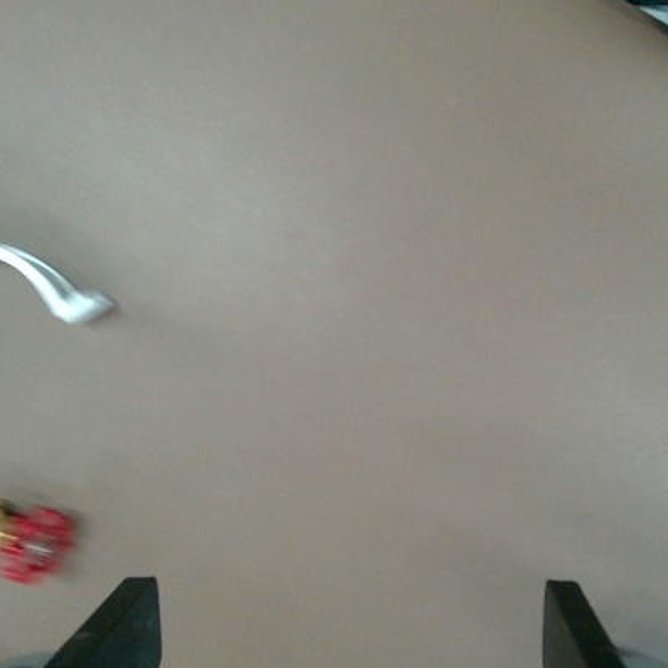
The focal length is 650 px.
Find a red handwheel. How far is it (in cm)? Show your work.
Location: (41, 537)
Edges: (17, 581), (53, 509)
Size in the image = sqrt((53 - 17)^2 + (581 - 509)^2) = 80 px
Real size: about 5.0 cm
Depth = focal length * real size / size in the image = 650 * 5.0 / 80 = 40.6 cm
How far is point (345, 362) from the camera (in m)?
0.451
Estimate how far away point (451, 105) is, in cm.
44.1
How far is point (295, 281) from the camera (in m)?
0.449
